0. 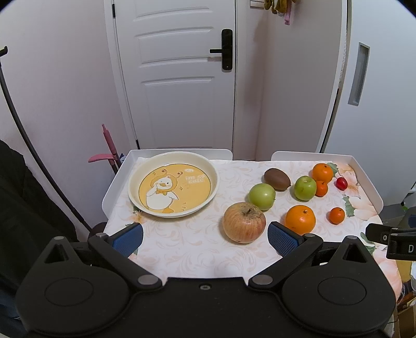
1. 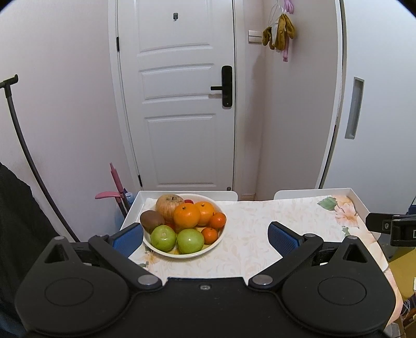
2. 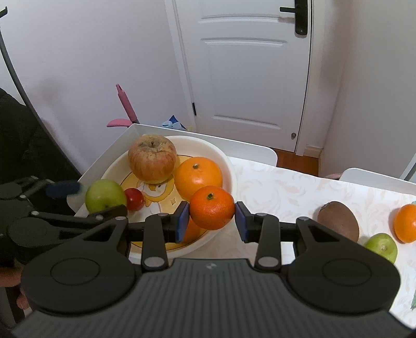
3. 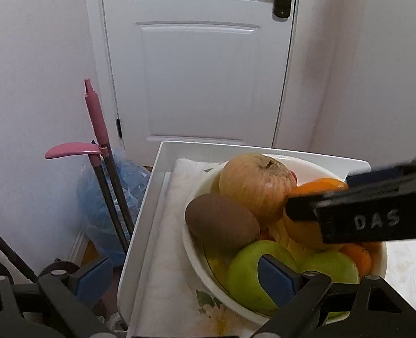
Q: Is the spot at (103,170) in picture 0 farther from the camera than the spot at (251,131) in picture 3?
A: no
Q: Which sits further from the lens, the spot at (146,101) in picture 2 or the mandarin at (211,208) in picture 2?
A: the spot at (146,101) in picture 2
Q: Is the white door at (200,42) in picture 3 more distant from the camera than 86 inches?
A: no
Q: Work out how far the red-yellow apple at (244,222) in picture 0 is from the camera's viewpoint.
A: 11.7 inches
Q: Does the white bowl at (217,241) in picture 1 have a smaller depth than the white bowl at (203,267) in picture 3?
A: no
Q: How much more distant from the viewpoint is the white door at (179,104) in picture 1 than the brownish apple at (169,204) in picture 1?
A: 31.4 inches
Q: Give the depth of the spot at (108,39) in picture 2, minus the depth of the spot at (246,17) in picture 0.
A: -7.4 inches
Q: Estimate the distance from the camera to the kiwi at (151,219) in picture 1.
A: 15.8 inches
